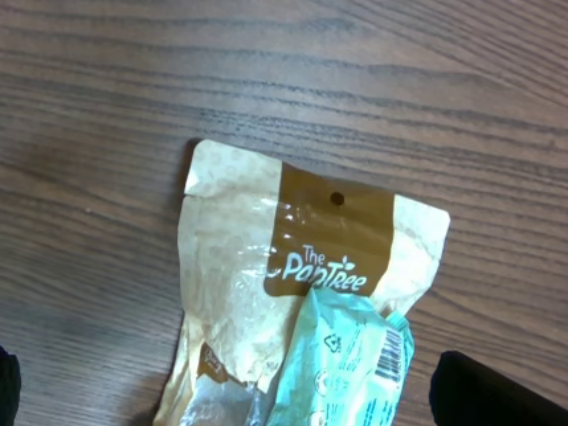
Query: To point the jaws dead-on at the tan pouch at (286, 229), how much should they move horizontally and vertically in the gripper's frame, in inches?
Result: right: 1.2 inches, down: 0.8 inches
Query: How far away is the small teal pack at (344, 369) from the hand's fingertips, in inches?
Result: 4.9 inches
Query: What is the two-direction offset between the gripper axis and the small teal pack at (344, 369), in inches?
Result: right: 2.3 inches, down: 3.1 inches
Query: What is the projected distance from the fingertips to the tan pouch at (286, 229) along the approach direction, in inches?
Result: 4.2 inches
